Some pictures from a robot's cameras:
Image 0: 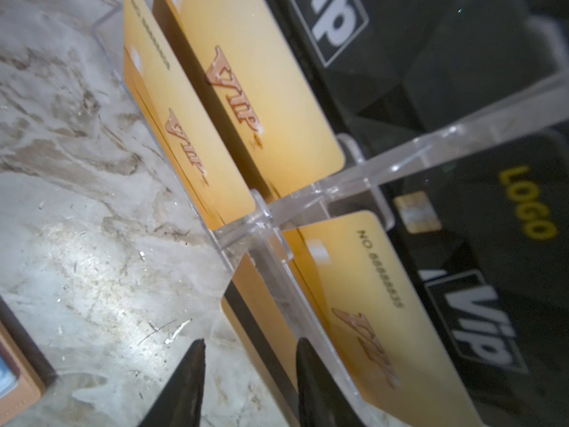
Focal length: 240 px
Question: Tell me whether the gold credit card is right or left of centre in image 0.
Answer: Left.

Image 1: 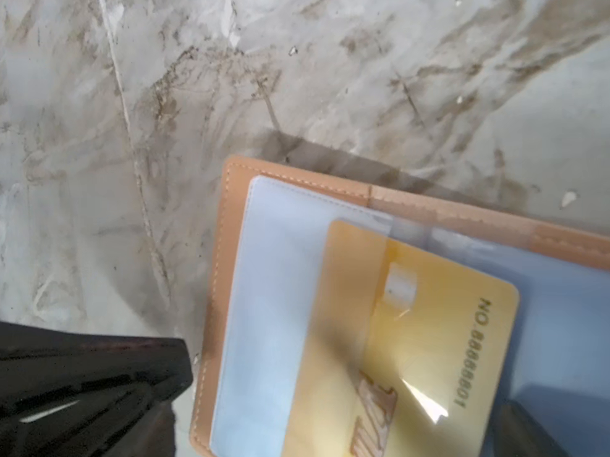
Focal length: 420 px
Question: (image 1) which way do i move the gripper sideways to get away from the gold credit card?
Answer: Left.

